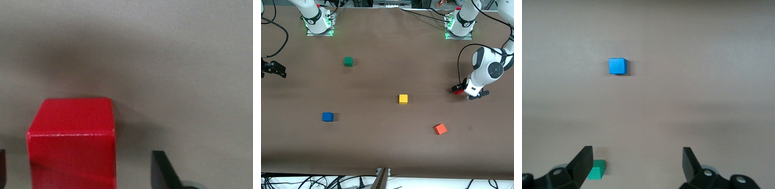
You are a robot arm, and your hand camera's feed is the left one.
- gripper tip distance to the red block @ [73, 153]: 2.5 cm.
